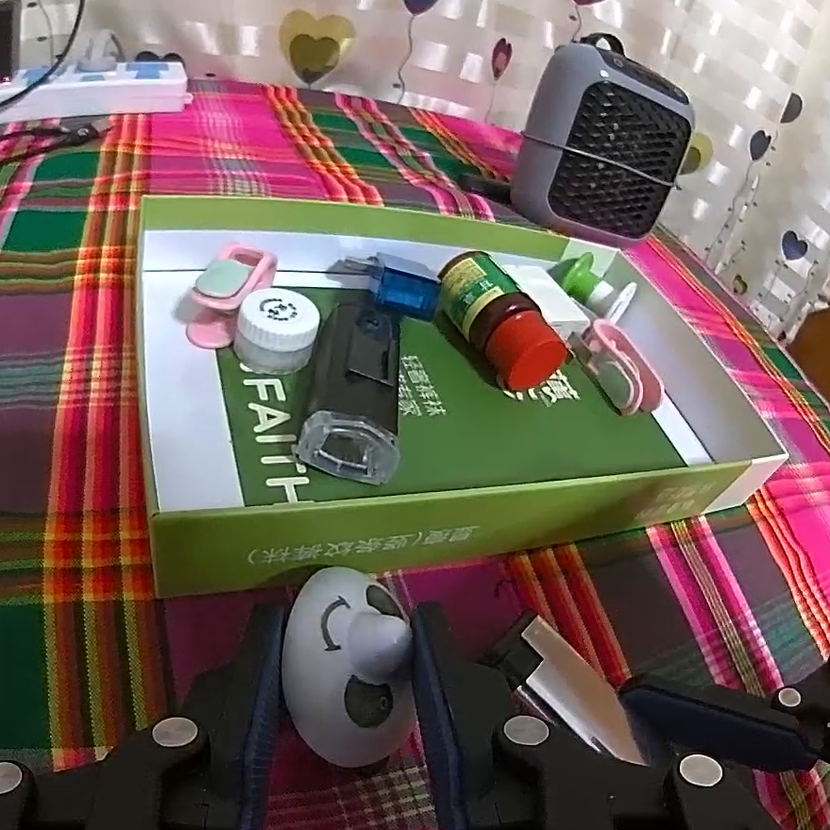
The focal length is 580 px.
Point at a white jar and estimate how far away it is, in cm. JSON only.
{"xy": [278, 325], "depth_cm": 18.1}
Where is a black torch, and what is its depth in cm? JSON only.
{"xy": [353, 386], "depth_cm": 16.7}
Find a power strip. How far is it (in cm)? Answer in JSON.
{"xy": [31, 106], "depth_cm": 30.8}
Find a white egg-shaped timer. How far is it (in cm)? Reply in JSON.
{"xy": [334, 717], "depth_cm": 10.6}
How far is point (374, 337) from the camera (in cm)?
18.6
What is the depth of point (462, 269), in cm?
21.8
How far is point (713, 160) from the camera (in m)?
0.56
